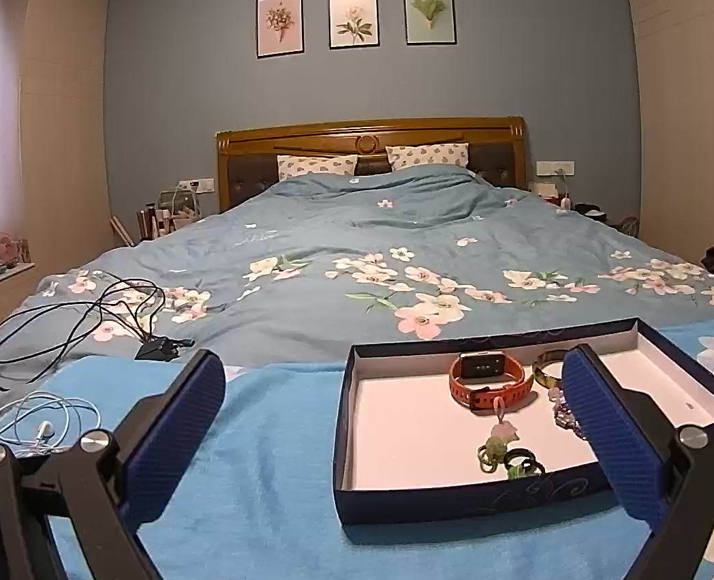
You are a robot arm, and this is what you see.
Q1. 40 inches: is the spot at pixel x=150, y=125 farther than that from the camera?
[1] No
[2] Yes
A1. 2

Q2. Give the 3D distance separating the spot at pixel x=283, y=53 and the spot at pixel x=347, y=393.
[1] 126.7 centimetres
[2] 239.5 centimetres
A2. 2

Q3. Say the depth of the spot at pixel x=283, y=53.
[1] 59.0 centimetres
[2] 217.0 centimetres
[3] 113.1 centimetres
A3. 2

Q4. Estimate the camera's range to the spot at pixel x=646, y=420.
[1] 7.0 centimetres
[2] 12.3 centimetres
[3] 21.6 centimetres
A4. 1

